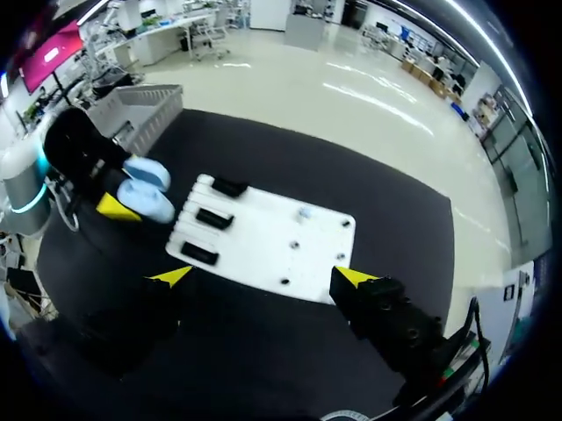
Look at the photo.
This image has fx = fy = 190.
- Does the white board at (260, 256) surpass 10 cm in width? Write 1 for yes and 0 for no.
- 1
